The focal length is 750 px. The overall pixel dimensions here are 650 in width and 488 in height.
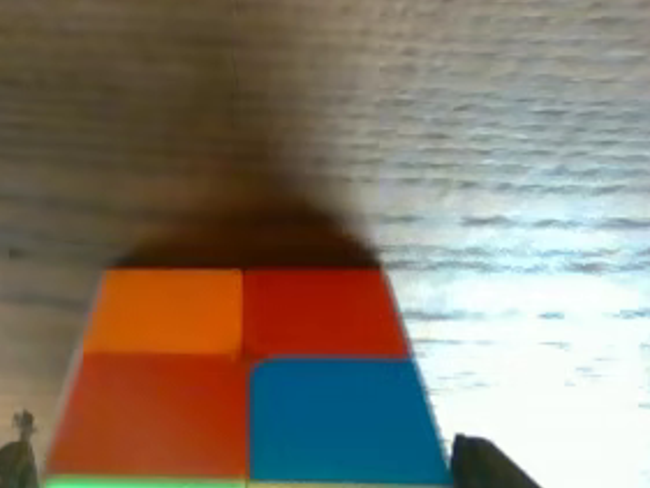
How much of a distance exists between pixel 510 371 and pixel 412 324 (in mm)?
22

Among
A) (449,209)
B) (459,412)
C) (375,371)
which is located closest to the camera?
(375,371)

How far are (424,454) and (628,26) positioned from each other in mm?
72

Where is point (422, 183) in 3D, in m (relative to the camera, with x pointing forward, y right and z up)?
(0.128, 0.016, 0.010)

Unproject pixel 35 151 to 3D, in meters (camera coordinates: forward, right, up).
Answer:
(0.118, -0.048, 0.015)

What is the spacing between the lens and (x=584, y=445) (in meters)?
0.159

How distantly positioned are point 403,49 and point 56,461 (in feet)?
0.254

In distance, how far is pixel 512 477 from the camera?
0.277 ft

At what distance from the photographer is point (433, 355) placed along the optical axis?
5.70 inches

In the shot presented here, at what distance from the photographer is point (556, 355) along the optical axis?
148 millimetres

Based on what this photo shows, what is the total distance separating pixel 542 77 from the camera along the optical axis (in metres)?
0.122

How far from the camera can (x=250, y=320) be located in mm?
118

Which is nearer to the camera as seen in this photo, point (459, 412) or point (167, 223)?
point (167, 223)

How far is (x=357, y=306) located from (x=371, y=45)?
0.136 ft

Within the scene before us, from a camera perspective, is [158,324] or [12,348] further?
[12,348]

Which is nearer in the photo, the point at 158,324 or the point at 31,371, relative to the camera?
the point at 158,324

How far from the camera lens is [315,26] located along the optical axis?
0.114 metres

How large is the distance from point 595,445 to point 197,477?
9.8 centimetres

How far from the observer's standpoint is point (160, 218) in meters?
0.126

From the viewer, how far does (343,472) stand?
0.093 m

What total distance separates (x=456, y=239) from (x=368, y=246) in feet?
0.049

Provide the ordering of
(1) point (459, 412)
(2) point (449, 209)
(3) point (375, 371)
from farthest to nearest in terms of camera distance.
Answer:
(1) point (459, 412) → (2) point (449, 209) → (3) point (375, 371)

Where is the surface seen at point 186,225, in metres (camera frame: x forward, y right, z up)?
(0.127, -0.024, 0.003)
